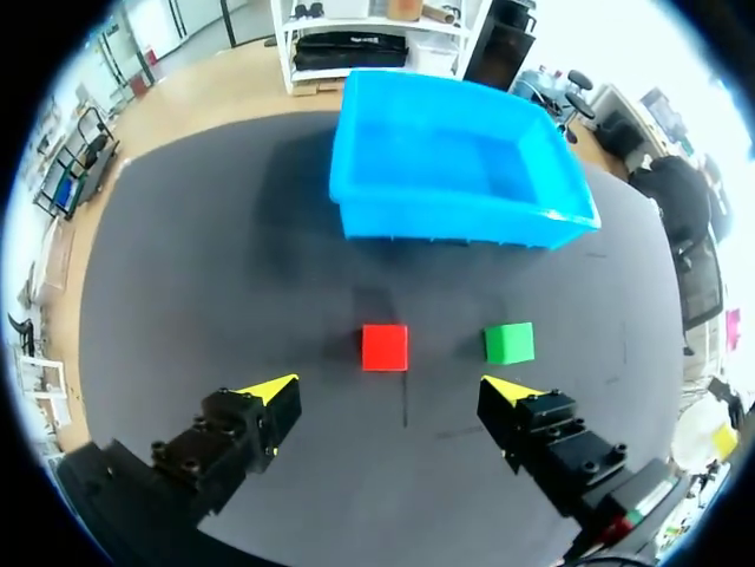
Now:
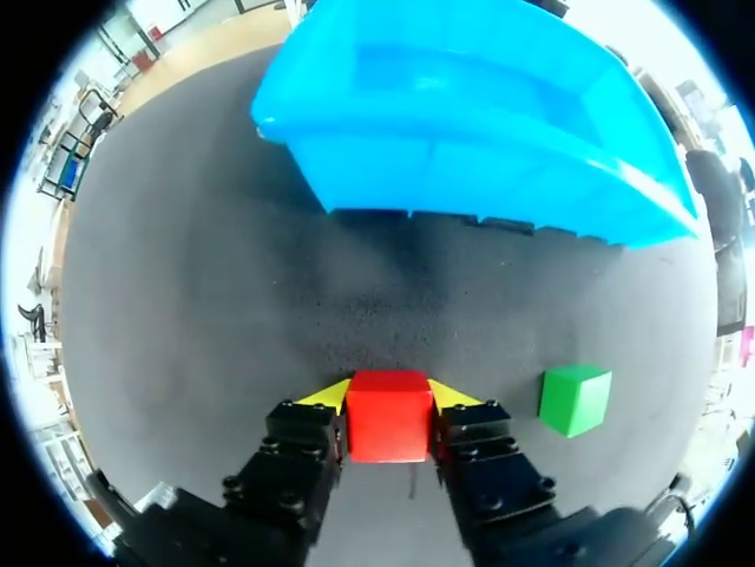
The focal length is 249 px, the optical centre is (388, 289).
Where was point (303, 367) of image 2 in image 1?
[333, 327]
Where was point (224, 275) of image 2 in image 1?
[280, 275]
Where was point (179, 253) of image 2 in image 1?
[241, 261]
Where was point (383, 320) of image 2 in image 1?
[380, 297]
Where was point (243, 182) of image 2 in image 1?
[289, 218]
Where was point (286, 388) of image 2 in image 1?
[321, 342]
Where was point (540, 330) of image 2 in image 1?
[477, 302]
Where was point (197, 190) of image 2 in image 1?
[252, 220]
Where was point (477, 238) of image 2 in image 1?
[431, 250]
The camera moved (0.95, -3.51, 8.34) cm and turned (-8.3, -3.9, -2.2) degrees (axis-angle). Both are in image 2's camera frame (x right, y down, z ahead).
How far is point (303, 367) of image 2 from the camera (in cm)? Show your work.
Match in image 1: (333, 327)
Lens distortion: small
With the camera's turn undone = (333, 327) rotated by (8.3, 3.9, 2.2) degrees = (350, 289)
Parallax in y = 289 - 367 = -78 px
Pixels from centre = 289 - 289 = 0 px
Depth = (focal length * move down - pixels from centre * move ahead) / parallax = (249 * (-3.51) - 0 * 8.34) / (-78) = (-873.99 - 0) / (-78) = -873.99 / (-78) = 11.2 cm
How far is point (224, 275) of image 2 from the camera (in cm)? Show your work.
Match in image 1: (280, 275)
Lens distortion: too large to triangulate
Depth ≈ 10.7 cm
